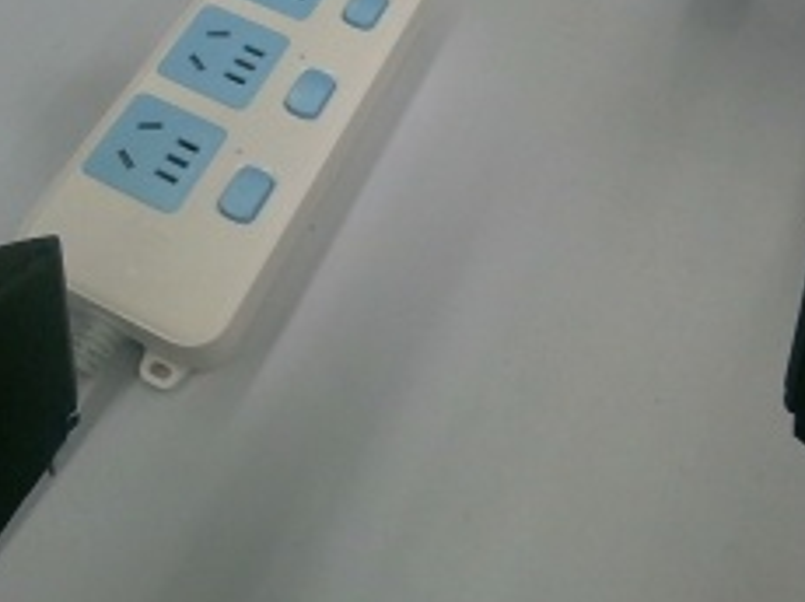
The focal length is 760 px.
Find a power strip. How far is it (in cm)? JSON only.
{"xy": [176, 204], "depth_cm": 23.1}
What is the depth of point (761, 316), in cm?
26.0
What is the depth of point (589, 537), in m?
0.23
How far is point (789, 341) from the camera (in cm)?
25.6
